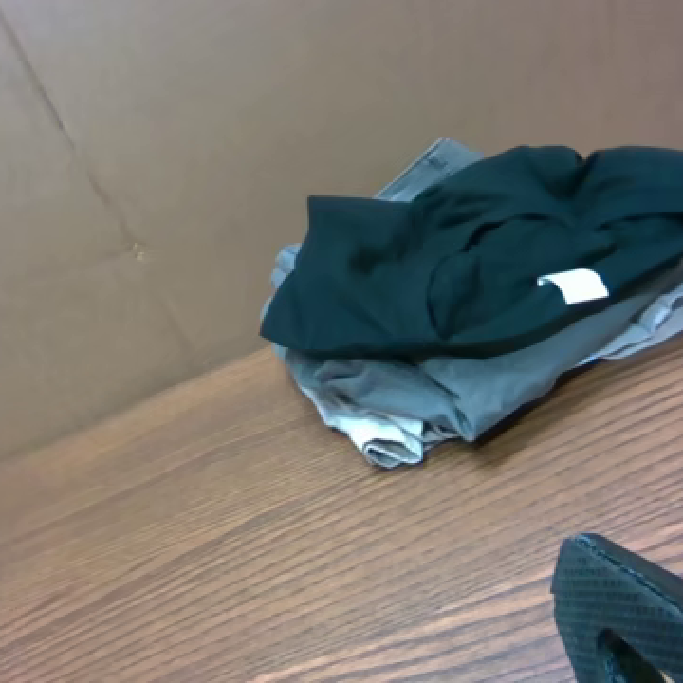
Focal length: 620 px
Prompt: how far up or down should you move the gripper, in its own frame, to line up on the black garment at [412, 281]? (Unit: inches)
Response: Move the gripper 2.2 in down.

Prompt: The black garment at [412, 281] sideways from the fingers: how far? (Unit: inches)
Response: About 3.6 in to the right.

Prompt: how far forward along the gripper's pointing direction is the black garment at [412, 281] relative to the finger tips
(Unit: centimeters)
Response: About 29.7 cm along the axis.

